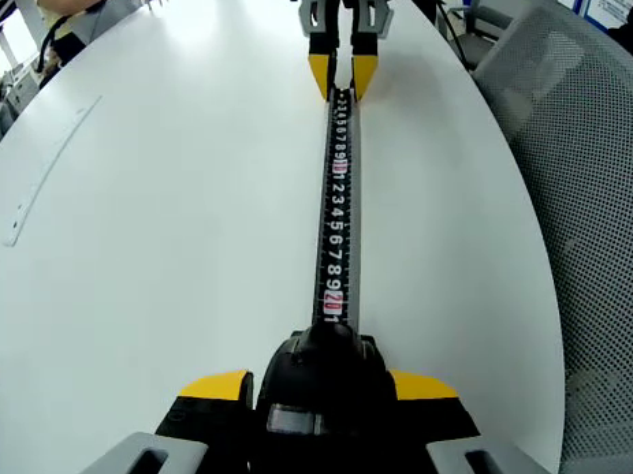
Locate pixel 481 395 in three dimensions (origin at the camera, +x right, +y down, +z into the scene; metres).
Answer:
(0.105, 0.102, 0.143)

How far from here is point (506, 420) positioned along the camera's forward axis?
5.19 inches

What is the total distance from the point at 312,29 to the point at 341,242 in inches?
8.12

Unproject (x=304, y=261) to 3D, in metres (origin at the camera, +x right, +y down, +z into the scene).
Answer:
(-0.008, 0.017, 0.195)

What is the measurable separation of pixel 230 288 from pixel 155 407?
105 mm

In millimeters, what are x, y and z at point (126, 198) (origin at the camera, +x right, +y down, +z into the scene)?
(-185, -38, 236)

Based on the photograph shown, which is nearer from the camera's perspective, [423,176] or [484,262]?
[484,262]

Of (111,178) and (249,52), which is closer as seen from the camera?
(111,178)

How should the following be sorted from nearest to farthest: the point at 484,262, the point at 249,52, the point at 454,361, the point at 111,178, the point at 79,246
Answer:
the point at 454,361 → the point at 484,262 → the point at 79,246 → the point at 111,178 → the point at 249,52

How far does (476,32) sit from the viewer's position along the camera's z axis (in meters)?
1.18

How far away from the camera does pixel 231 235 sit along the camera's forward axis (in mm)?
209

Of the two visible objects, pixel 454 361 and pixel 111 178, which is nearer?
pixel 454 361

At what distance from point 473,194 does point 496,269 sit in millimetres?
66

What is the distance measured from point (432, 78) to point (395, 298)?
0.27m

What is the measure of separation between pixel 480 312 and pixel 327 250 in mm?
113

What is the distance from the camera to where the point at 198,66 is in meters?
0.35

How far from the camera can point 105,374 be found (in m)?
0.16

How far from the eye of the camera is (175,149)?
0.856 ft

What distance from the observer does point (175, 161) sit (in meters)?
0.25

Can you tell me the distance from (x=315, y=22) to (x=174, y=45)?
379mm

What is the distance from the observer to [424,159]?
229 millimetres

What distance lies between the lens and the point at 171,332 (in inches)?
6.97

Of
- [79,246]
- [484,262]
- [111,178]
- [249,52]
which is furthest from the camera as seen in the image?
[249,52]
